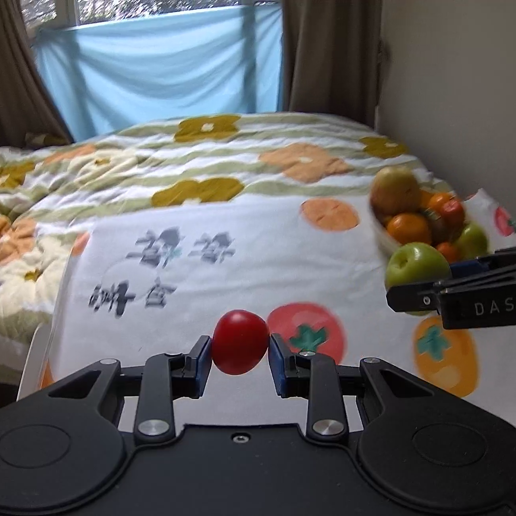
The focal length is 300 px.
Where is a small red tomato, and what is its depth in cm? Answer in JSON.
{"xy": [240, 347], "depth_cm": 13.8}
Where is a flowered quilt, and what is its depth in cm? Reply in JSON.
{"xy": [206, 167], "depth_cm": 86.5}
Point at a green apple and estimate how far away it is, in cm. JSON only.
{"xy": [415, 264], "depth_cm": 17.9}
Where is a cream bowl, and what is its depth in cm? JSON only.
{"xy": [383, 238], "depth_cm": 32.0}
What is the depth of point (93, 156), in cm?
96.3
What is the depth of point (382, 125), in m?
1.31
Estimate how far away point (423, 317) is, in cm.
27.4
